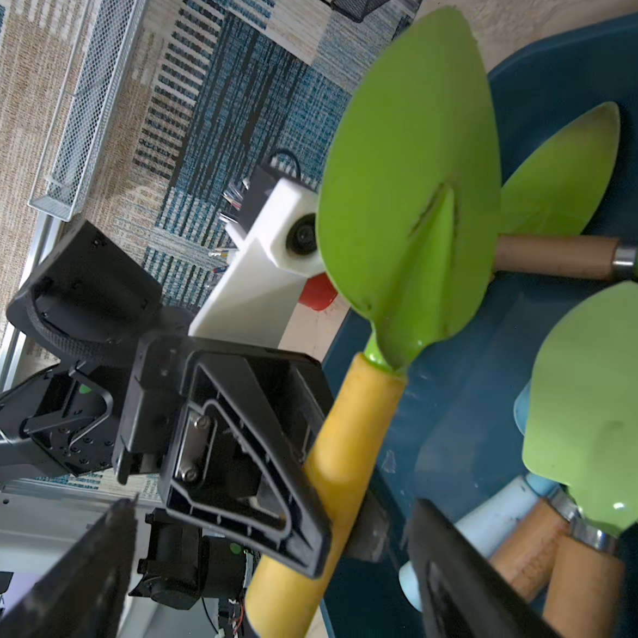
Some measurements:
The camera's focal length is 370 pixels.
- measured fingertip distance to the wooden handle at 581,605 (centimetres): 16.8
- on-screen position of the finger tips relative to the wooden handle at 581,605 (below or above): above
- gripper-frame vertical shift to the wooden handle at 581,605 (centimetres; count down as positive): 9.4
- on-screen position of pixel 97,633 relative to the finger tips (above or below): below
